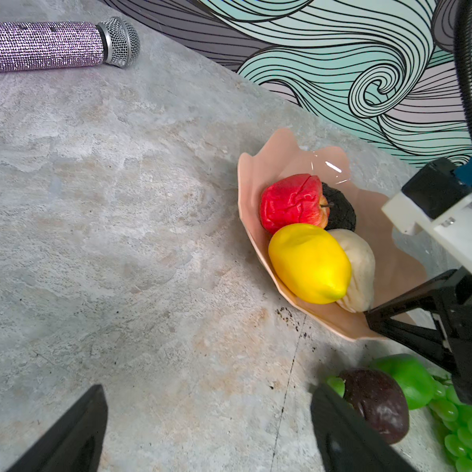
> If someone wants to set a spoon beside the lemon on the side opposite the gripper, which side, right or left, in the camera's view should they use?
right
> If the photo were rotated a quarter turn counterclockwise, would the lemon end up nearer the bottom or top?
top
